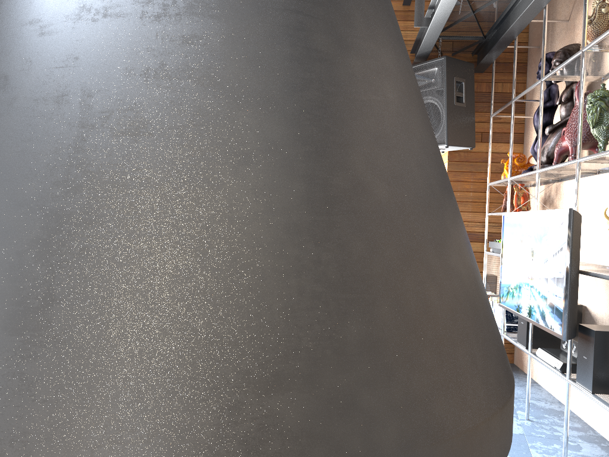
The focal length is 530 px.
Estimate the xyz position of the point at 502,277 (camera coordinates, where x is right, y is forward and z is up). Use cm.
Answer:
(133, 354, -34)

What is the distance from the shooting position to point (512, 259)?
11.0 feet

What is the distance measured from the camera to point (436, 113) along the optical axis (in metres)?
4.13

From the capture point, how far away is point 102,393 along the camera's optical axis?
1.64ft

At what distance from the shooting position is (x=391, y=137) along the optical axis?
0.73 m

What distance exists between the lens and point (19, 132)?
61 cm

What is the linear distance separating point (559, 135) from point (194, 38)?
3270 millimetres

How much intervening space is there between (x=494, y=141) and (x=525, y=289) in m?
1.99

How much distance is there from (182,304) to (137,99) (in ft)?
0.80

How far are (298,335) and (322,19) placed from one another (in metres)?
0.43

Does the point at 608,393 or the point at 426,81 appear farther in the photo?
the point at 426,81

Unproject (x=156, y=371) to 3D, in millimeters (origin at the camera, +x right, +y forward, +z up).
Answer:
(-144, 510, -139)

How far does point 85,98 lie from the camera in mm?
607

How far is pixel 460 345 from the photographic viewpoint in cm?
69

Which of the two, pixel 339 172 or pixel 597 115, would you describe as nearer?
pixel 339 172

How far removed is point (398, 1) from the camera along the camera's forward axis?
15.5ft

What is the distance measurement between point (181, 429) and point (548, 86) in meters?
3.85

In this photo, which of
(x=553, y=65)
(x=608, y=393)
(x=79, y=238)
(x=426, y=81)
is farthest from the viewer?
(x=426, y=81)

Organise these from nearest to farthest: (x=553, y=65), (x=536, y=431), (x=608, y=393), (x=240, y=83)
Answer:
(x=240, y=83), (x=608, y=393), (x=536, y=431), (x=553, y=65)

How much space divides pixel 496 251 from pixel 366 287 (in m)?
3.84

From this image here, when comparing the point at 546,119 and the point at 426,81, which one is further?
the point at 426,81

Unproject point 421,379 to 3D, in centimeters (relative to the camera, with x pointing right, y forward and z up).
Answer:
(14, 62, -18)

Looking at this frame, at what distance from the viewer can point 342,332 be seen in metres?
0.58
